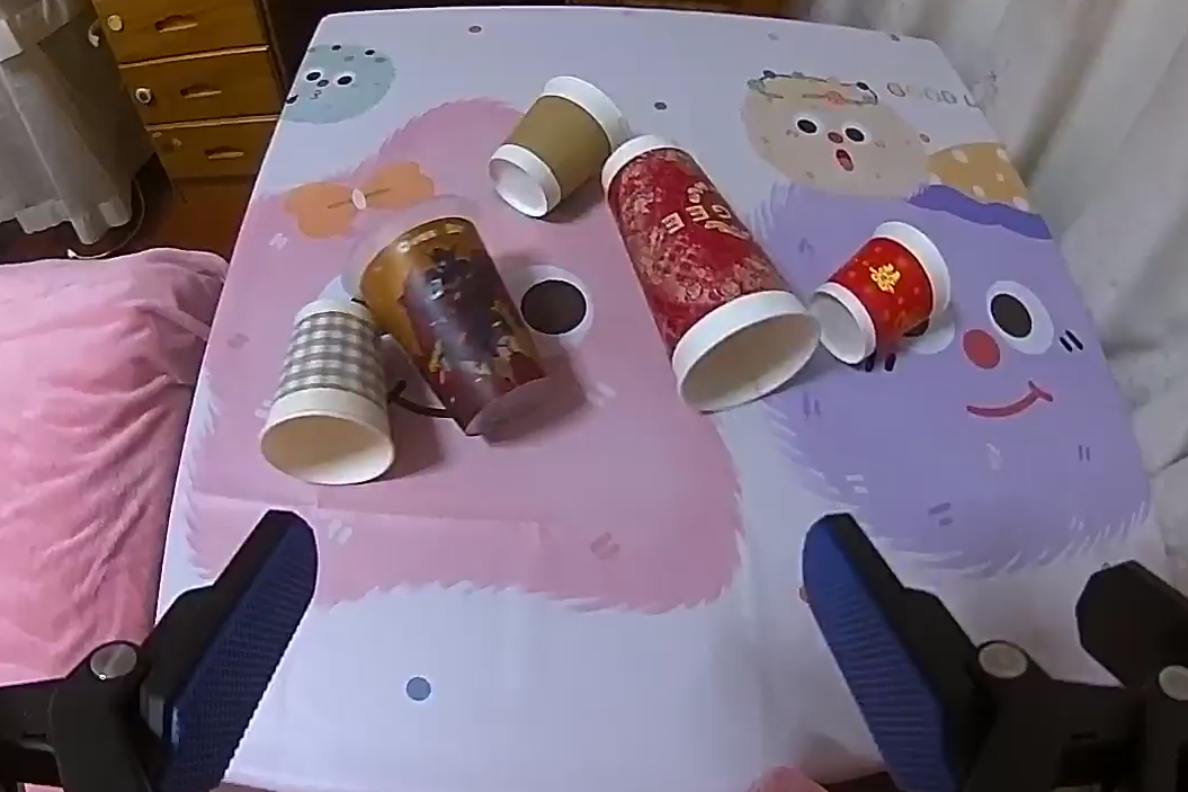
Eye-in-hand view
If the checked cup at pixel (329,397) slid into the small red cup at pixel (881,290), which way would the small red cup at pixel (881,290) get knocked from the camera's view, right or left?
[A] left
[B] right
[B]
If the centre marker had to be moved to sit on the small red cup at pixel (881,290), should the marker go left or right?
[A] right
[B] left
[A]
To shrink the gap between the tall red cup at pixel (712,278) and the checked cup at pixel (329,397), which way in the picture should the tall red cup at pixel (712,278) be slid, left or right?
[A] left
[B] right
[A]
